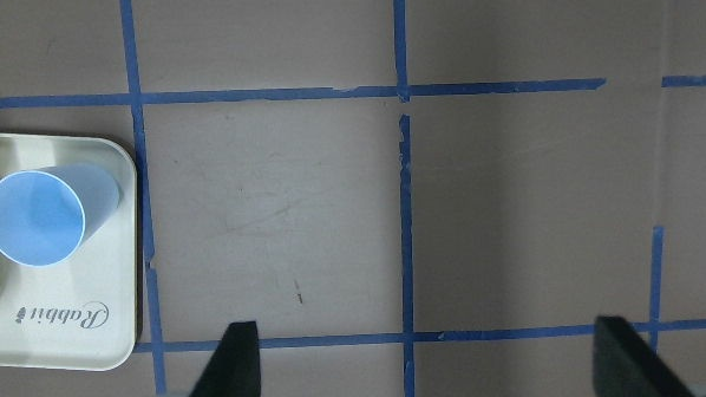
how far left-right is the light blue cup relative to the hand
Left by 30.8 cm.
How far ahead of the fingertips is the light blue cup, measured along the gripper's pointing direction?
Approximately 32.3 cm.
